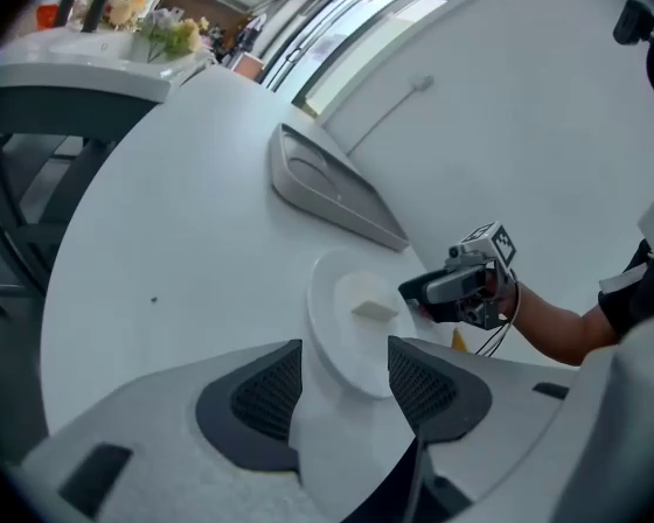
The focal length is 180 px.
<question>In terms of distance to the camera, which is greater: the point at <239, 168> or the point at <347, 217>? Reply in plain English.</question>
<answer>The point at <347, 217>.</answer>
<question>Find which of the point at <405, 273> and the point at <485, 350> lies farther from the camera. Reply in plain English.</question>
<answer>The point at <485, 350> is further away.</answer>
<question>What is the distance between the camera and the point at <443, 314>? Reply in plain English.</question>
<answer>24.1 cm.</answer>
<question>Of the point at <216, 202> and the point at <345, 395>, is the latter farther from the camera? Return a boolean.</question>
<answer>False</answer>
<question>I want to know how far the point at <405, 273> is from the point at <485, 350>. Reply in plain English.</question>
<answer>Around 47.4 cm.</answer>
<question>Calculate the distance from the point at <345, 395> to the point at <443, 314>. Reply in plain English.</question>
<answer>roughly 21.1 cm</answer>
